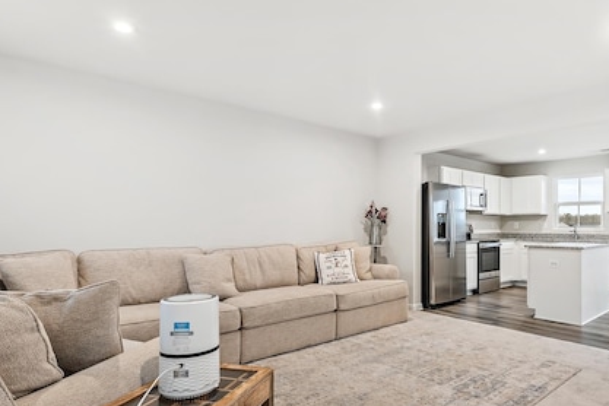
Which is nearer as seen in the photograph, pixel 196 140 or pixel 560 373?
pixel 560 373

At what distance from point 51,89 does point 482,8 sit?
3.39 m

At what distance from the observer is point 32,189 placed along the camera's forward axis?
12.0ft

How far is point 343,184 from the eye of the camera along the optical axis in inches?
222

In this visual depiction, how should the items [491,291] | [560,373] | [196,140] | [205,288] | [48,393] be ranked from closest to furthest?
[48,393] < [560,373] < [205,288] < [196,140] < [491,291]

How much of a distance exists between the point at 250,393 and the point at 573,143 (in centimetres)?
617

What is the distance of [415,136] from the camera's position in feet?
17.9

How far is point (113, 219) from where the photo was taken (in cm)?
398

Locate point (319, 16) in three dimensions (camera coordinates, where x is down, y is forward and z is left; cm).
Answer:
(-118, 277, -12)

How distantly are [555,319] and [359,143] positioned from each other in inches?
134

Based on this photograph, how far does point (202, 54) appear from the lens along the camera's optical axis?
3.44 m

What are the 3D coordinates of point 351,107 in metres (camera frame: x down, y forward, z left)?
(-1.04, 4.63, -0.55)

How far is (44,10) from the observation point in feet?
9.55

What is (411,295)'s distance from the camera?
5.36 meters

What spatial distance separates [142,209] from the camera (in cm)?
413

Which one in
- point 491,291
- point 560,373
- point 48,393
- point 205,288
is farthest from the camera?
point 491,291

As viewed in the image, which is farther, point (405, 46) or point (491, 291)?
point (491, 291)

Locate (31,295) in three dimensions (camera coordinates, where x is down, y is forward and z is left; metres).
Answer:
(0.33, 1.53, 0.92)

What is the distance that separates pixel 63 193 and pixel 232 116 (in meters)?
1.79

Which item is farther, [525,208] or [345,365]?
[525,208]

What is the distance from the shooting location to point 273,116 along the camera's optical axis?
16.6ft

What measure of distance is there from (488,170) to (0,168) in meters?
7.14

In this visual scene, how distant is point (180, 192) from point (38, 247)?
4.07 ft
